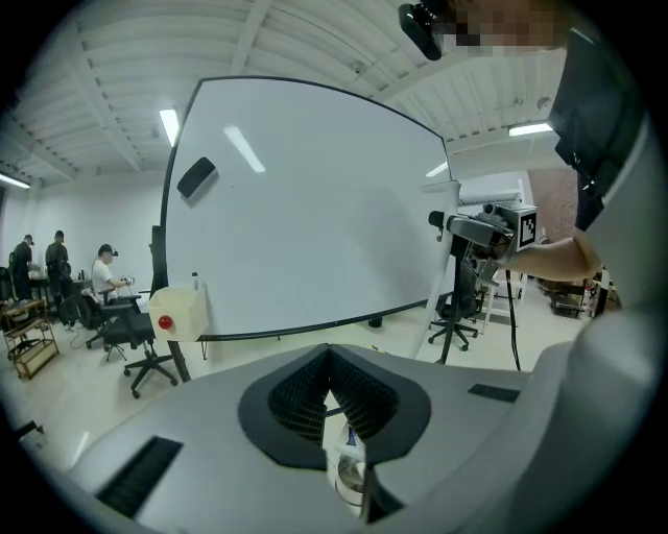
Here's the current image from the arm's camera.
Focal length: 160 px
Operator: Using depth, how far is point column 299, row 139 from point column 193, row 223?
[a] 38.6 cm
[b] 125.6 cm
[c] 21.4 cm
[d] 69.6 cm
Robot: [a]
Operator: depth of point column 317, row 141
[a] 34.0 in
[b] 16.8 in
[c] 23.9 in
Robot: [b]
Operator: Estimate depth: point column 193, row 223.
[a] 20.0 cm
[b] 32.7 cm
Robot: [b]
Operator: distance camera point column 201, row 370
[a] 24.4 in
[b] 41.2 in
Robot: [b]
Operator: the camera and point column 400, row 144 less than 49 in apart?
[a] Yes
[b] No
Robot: [a]
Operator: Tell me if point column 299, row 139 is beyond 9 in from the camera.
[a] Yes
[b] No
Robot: [a]
